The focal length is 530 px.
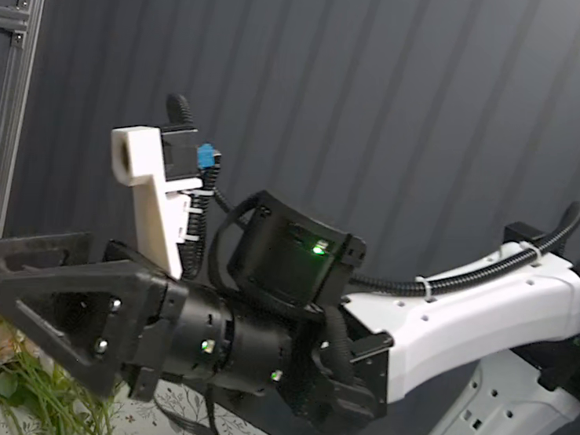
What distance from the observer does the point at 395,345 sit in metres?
0.431

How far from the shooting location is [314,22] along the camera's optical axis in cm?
78.7

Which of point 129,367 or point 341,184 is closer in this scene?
point 129,367

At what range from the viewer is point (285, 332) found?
1.209ft

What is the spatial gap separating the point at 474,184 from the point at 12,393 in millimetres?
669

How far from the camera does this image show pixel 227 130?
844 millimetres

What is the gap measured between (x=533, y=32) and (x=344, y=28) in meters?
0.213

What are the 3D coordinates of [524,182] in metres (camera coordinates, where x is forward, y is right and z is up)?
(0.789, 0.272, 0.046)

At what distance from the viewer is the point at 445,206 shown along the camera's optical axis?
31.99 inches

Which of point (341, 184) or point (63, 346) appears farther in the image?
point (341, 184)

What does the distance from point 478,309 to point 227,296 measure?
205 mm

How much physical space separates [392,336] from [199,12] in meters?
0.574

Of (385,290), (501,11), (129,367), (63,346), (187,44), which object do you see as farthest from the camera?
(187,44)

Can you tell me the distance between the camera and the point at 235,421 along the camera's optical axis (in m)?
0.853

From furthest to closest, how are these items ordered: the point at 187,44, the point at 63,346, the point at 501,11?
the point at 187,44 → the point at 501,11 → the point at 63,346

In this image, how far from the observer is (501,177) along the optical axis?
0.792 m

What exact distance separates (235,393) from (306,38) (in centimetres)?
55.7

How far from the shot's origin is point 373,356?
419 mm

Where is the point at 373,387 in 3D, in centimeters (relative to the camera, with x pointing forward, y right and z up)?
(42.1, 5.0, -11.0)

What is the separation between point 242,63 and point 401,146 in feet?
0.814

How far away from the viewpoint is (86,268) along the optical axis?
0.268m

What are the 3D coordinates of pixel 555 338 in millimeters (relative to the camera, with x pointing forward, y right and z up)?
(502, 189, -83)
